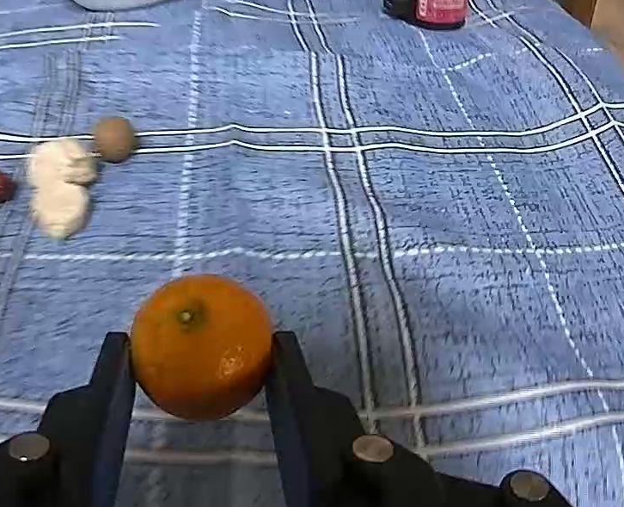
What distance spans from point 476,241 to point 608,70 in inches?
7.48

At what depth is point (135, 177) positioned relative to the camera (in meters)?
0.240

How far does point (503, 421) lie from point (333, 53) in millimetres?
244

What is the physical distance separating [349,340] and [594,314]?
0.108m

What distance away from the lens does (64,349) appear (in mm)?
177

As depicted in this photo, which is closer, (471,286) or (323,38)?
(471,286)

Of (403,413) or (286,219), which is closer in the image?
(403,413)

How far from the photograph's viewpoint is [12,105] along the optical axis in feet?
0.846

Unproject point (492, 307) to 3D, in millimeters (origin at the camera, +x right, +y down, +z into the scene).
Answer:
(73, 22, 204)

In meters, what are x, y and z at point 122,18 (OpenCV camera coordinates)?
(-0.137, -0.177, 0.351)

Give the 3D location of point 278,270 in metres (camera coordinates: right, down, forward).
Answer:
(-0.013, 0.007, 0.208)

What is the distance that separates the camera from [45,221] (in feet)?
0.674

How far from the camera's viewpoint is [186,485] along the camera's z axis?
149 mm

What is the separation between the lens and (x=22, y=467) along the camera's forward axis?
6.5 cm

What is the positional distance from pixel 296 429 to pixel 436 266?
142mm

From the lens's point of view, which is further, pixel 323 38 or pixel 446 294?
pixel 323 38

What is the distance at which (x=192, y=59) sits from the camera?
0.289m

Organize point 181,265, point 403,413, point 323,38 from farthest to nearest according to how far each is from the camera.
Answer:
point 323,38, point 181,265, point 403,413

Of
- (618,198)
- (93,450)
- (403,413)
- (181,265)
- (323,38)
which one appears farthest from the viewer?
(323,38)

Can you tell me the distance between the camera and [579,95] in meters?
0.283

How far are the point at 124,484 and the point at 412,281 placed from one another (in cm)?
13.1

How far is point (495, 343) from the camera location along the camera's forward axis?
0.190m

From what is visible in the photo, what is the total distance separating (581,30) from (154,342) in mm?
391
